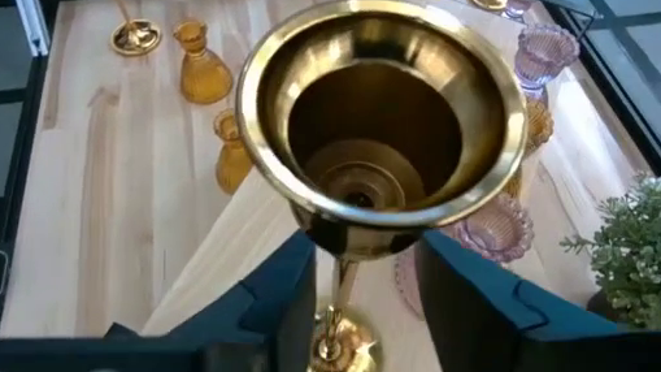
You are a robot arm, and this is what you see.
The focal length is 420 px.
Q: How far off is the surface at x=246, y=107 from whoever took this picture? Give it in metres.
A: 0.08 m, roughly.
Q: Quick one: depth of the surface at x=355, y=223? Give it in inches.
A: Depth: 3 in.
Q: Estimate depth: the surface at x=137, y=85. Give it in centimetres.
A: Somewhere near 55 cm.
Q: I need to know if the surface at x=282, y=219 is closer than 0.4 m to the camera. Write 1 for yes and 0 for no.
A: 1
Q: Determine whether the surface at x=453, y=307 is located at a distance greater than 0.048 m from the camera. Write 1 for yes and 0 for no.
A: 1
